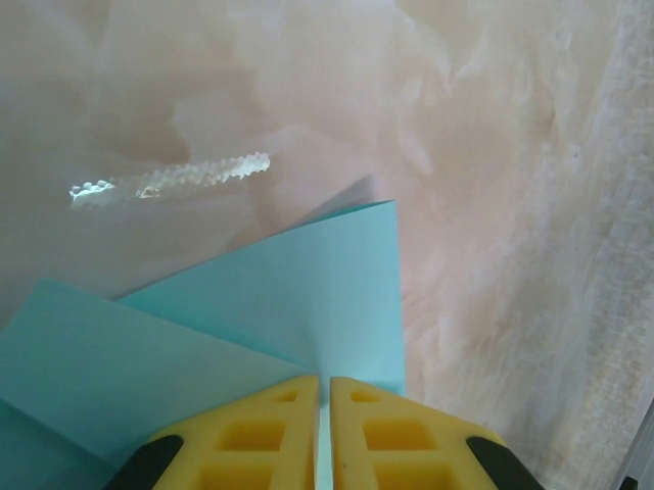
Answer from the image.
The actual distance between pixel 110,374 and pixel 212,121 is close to 0.045 metres.
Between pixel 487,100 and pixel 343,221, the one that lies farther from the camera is pixel 487,100.
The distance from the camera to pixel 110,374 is 0.064 metres.
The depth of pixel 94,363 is 0.062 metres.
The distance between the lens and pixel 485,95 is 0.125 metres.
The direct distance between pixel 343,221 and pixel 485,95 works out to 0.071 metres.
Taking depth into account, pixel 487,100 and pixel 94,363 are 0.126 metres apart.
